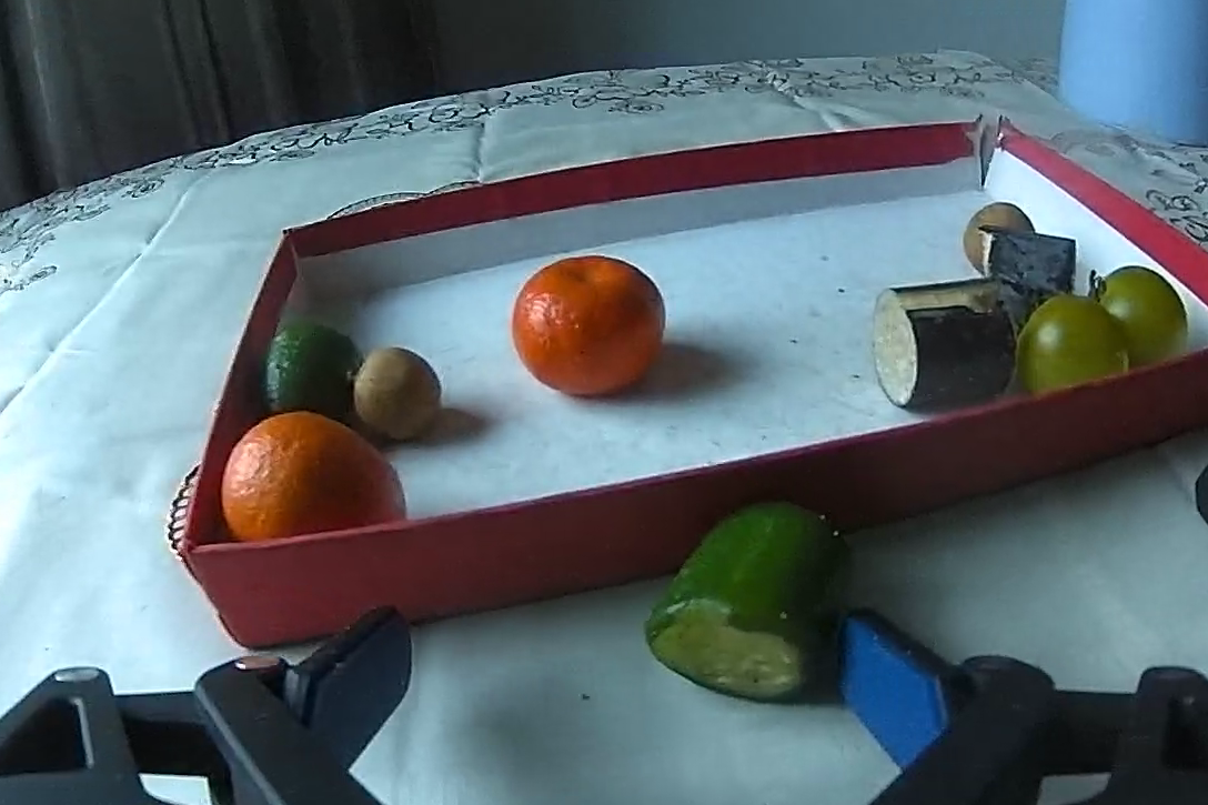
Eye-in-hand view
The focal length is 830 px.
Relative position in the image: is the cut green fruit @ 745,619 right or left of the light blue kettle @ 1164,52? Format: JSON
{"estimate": "left"}

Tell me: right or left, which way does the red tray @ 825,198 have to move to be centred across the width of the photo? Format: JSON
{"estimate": "left"}

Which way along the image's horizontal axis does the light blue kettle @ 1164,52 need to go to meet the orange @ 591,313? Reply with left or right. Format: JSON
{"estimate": "left"}

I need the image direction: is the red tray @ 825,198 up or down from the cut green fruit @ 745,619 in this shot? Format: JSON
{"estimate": "up"}

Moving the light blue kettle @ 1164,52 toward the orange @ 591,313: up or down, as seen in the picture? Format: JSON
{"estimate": "down"}

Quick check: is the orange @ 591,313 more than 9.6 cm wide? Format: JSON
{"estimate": false}

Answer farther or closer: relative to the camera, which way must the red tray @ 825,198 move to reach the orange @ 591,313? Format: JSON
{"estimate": "closer"}

